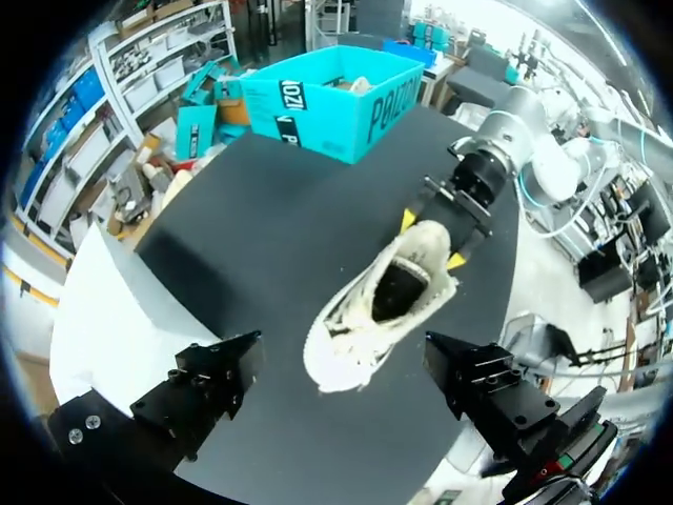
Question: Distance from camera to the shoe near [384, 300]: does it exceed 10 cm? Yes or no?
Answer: yes

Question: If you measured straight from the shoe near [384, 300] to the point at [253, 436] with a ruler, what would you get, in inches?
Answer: They're about 10.5 in apart.

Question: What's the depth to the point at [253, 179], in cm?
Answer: The point at [253, 179] sits about 37.7 cm away.

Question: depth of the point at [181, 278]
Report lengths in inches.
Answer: 11.5 in, roughly.

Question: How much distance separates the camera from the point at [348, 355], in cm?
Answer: Maybe 22.4 cm.

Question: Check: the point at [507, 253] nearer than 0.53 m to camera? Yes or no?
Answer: yes

